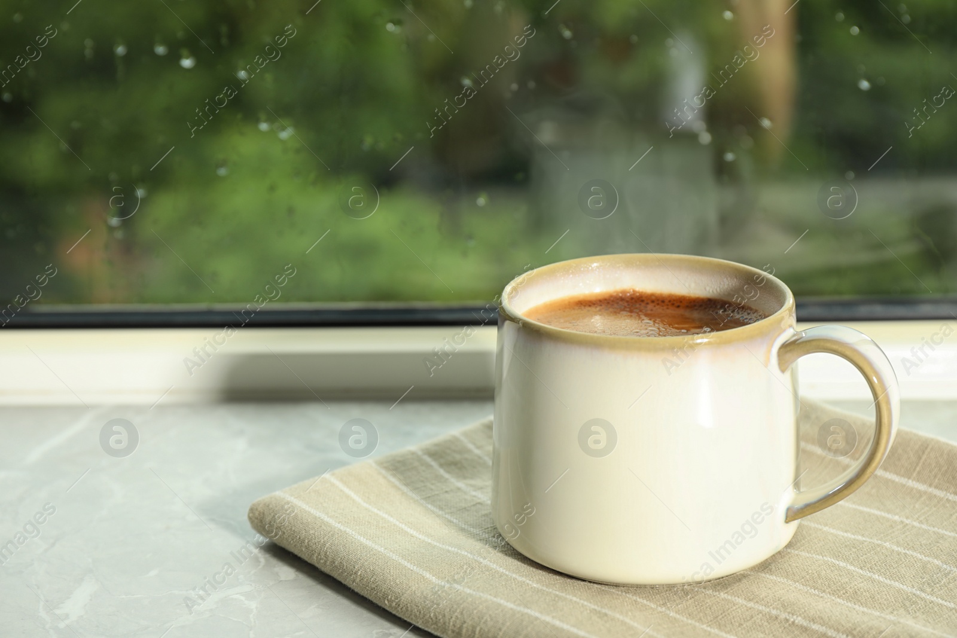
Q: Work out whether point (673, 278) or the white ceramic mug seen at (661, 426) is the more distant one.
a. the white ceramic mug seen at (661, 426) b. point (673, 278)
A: b
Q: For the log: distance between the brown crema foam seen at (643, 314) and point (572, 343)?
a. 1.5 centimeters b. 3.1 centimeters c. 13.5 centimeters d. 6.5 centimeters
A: d
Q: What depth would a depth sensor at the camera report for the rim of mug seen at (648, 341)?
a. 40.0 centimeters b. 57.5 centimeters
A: a
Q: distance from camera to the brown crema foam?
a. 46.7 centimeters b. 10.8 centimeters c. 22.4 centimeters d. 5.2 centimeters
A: a
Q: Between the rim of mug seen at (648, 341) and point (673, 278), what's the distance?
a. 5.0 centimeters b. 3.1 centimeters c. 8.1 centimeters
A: c
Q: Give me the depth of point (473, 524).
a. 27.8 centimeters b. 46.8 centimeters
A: b
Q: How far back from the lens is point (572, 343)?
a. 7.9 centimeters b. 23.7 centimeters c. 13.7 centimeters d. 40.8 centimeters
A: d
